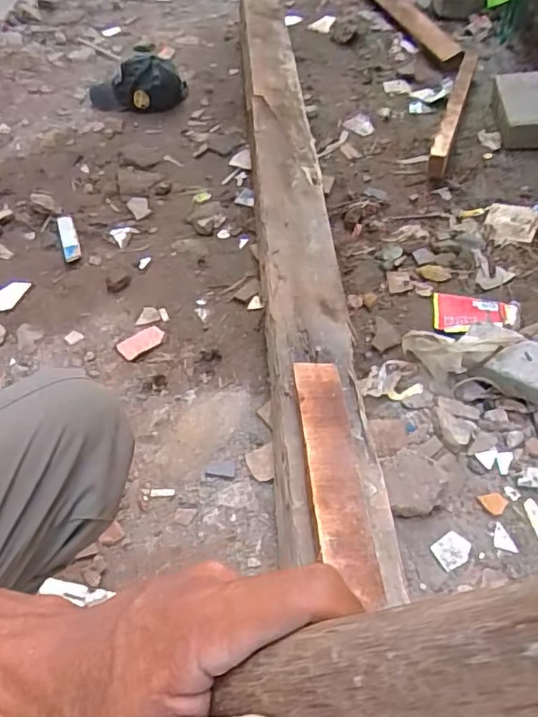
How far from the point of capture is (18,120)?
1561 mm

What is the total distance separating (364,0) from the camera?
1882mm

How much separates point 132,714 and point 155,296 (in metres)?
0.888

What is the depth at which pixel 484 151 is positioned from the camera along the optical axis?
1256mm

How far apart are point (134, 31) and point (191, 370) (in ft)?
5.191

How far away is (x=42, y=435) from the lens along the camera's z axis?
439 mm

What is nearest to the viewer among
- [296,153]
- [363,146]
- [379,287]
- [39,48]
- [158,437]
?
[158,437]

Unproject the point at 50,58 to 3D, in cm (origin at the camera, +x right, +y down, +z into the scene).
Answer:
(-71.4, -98.0, 184.5)

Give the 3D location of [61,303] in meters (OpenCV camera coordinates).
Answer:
(-0.381, -0.101, 1.037)

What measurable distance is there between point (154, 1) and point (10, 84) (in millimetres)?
735

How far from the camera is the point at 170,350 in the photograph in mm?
937

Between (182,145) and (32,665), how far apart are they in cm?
136.5

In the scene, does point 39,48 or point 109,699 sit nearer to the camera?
point 109,699

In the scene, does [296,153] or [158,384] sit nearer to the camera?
[158,384]

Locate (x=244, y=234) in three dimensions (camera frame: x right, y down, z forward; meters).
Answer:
(-0.051, -0.252, 1.145)

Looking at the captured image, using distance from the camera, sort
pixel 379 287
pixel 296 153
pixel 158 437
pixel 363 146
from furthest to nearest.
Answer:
pixel 363 146
pixel 296 153
pixel 379 287
pixel 158 437

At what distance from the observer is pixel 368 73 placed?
1588mm

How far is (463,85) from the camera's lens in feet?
4.397

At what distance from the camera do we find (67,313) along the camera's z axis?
1011 millimetres

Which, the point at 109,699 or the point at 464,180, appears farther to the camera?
the point at 464,180

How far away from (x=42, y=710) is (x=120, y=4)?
2.520m

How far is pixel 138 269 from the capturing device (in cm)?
108.4

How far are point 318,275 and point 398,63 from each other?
1.049 metres
